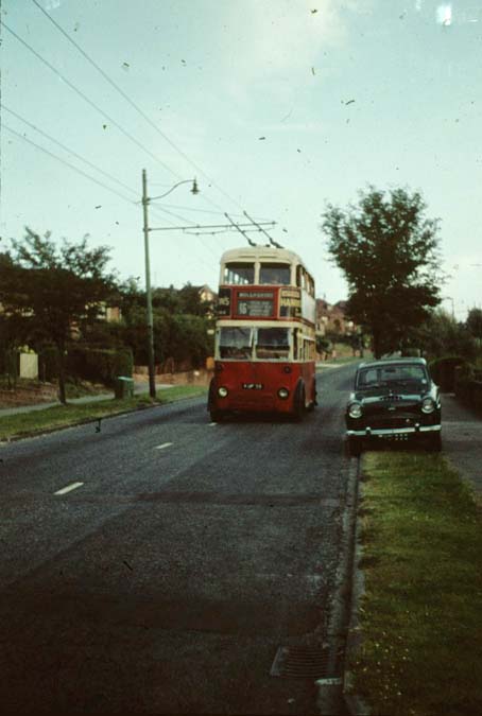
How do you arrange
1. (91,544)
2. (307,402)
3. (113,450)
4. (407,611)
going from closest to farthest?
(407,611)
(91,544)
(113,450)
(307,402)

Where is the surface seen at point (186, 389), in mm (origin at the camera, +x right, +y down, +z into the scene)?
(-3089, 1800, 45094)

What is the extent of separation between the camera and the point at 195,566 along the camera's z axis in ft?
23.5

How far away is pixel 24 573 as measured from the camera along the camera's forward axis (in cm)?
689

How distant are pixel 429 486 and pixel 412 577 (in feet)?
14.7

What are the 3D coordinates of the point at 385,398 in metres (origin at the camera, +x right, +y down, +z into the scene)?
(2.72, 0.76, 14.98)

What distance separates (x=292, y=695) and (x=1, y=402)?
86.2 ft

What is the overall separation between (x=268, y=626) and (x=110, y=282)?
23.1 metres

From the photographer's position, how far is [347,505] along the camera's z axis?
10.1m

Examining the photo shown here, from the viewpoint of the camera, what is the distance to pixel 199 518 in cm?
929

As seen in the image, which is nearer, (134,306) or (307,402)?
(307,402)

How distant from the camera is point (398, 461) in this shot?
13453mm

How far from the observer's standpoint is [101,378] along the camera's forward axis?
43.2 m

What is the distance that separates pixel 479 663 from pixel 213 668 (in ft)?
5.06

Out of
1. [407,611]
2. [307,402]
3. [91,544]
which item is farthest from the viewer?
[307,402]

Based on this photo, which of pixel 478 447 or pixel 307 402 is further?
pixel 307 402

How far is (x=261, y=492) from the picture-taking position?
36.0ft

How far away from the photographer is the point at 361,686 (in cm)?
431

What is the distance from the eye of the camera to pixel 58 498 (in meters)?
10.6

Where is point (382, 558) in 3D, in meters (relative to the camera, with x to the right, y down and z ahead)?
(1.25, 1.77, 7.04)

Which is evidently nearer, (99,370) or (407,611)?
(407,611)

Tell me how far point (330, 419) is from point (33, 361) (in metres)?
19.4

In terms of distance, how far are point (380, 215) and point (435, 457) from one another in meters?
29.3
